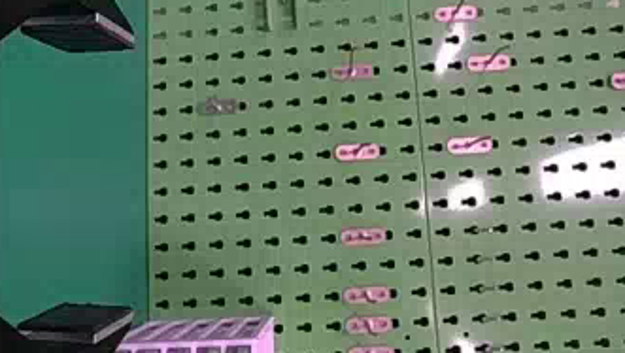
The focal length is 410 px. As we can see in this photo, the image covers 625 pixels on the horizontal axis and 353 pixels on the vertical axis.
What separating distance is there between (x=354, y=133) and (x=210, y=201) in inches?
11.18

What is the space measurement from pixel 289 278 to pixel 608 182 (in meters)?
0.58

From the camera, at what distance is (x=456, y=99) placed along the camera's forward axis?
72.8 cm

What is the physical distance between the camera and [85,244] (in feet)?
1.81

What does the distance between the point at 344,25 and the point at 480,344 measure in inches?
24.42

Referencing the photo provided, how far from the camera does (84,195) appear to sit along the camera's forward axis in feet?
1.80

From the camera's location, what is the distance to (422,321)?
703 millimetres

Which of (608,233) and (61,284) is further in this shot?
(608,233)

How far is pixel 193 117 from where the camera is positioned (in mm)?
751

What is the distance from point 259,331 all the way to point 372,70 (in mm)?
488

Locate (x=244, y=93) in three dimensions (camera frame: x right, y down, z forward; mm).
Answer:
(-124, -153, 752)

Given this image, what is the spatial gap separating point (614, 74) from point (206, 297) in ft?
2.71

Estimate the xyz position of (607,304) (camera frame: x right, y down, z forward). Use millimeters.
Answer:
(497, 217, 674)

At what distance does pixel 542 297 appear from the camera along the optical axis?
68.1 centimetres

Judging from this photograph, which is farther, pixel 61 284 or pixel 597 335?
pixel 597 335

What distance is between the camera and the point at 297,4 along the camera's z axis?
0.76 metres

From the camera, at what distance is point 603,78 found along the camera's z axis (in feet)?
2.35

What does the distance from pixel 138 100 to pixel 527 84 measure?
69.6 cm

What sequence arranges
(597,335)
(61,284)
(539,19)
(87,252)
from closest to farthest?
(61,284), (87,252), (597,335), (539,19)

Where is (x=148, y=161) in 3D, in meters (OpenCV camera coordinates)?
(-0.298, -0.027, 0.742)

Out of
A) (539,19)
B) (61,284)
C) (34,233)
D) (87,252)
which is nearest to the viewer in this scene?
(34,233)

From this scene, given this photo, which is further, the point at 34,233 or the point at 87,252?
the point at 87,252

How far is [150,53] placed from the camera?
0.77 meters
